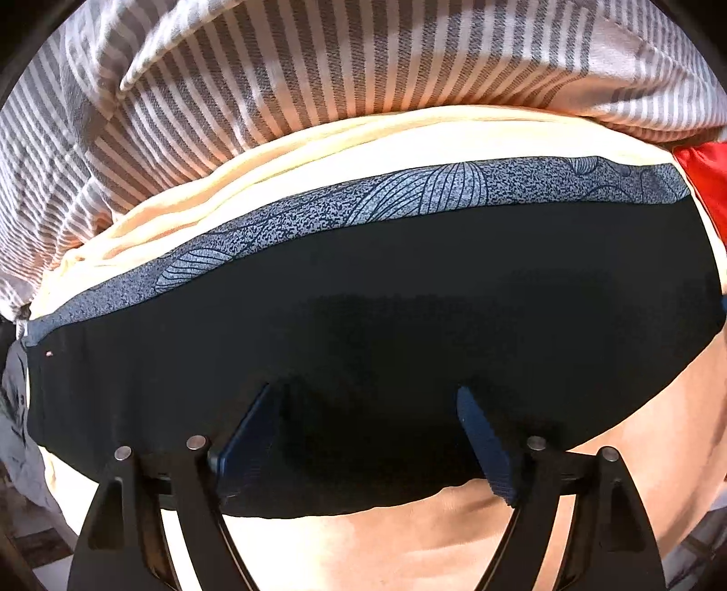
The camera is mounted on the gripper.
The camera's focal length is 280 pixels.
farther from lens, the cream sheet at [318, 150] or the spot at [544, 222] ... cream sheet at [318, 150]
depth to the grey-and-white striped blanket at [273, 82] (millimetres) ... 131
depth at the spot at [380, 443] (millimetres) ... 113
nearest pick (the spot at [472, 511], the spot at [262, 245]) ... spot at [472, 511]
farther from lens, the spot at [288, 408] or the spot at [306, 182] ... spot at [306, 182]
d(the spot at [306, 182], the spot at [472, 511]) (millimetres) ... 205
the spot at [146, 235] depth from viewpoint (millimetres) ... 174
